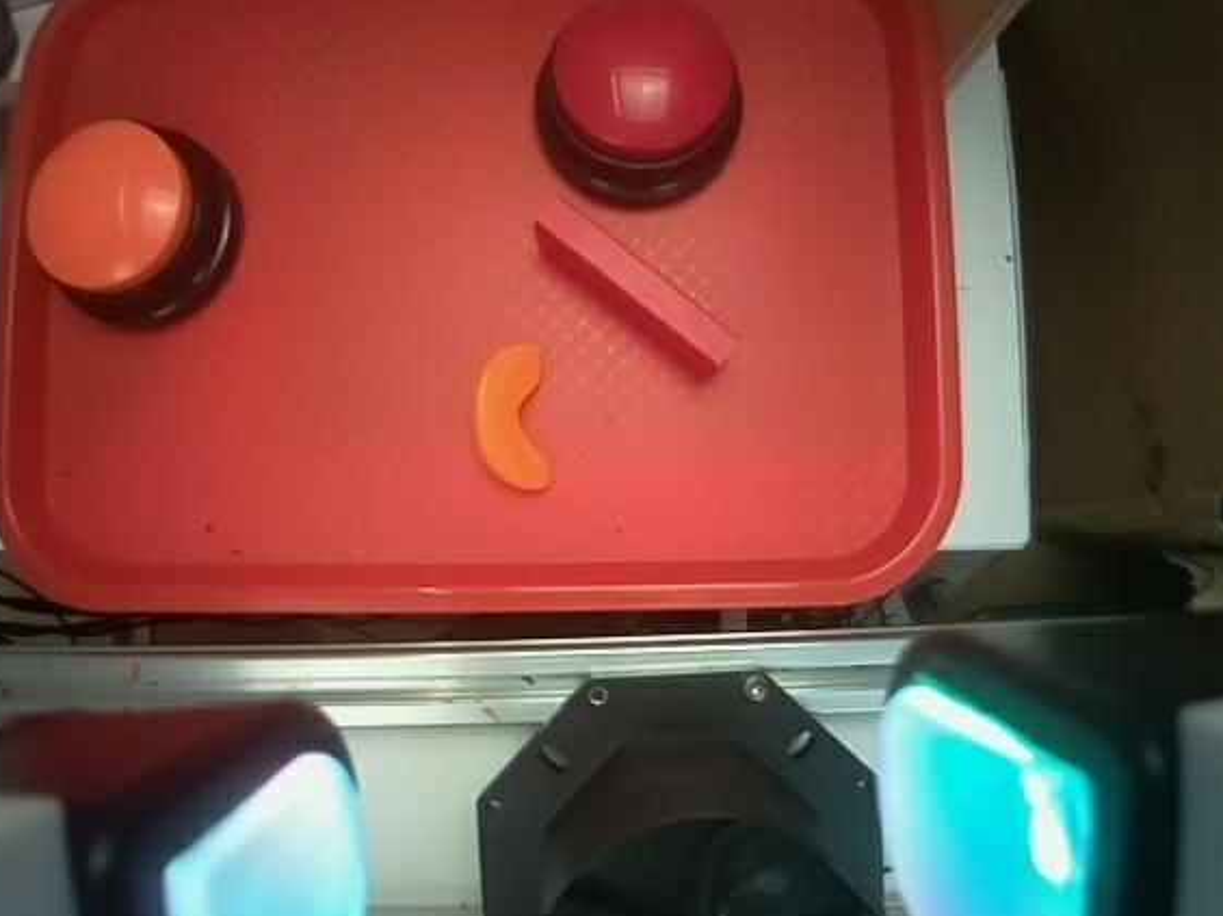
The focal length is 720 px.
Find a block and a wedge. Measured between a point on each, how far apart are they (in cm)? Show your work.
Block: pixel (633, 289), depth ≈ 28.1 cm
Wedge: pixel (514, 416), depth ≈ 29.5 cm
Gap across the image ≈ 6.9 cm
Depth gap = 29.5 − 28.1 = 1.4 cm
Distance = √(gap across the image² + depth gap²) = √(6.9² + 1.4²) = 7.0 cm
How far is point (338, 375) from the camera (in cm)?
30.0
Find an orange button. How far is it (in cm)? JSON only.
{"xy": [126, 213], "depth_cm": 26.5}
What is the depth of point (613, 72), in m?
0.27
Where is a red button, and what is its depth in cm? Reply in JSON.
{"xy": [641, 85], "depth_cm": 27.5}
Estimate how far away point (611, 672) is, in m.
0.29
